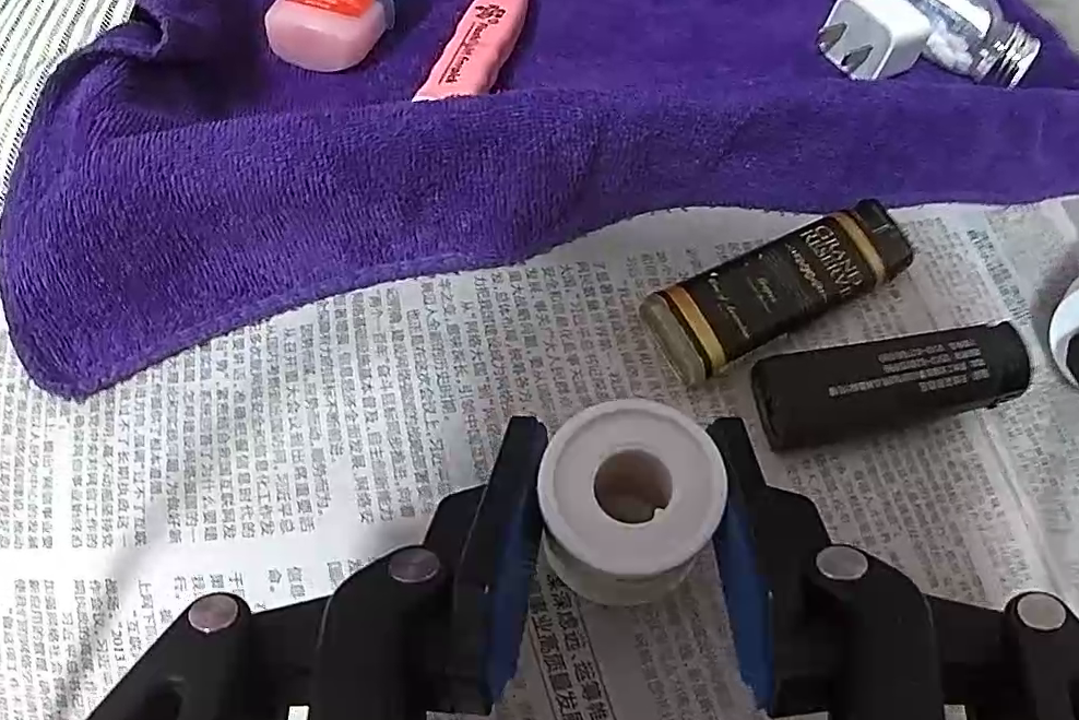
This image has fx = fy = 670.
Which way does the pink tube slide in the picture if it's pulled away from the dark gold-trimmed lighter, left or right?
left
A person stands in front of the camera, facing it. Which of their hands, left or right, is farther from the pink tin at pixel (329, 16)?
left
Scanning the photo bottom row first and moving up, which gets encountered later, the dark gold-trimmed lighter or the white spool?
the dark gold-trimmed lighter
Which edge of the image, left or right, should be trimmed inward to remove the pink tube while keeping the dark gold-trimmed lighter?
left
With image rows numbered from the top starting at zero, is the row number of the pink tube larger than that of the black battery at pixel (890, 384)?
no
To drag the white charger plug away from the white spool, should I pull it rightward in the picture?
yes
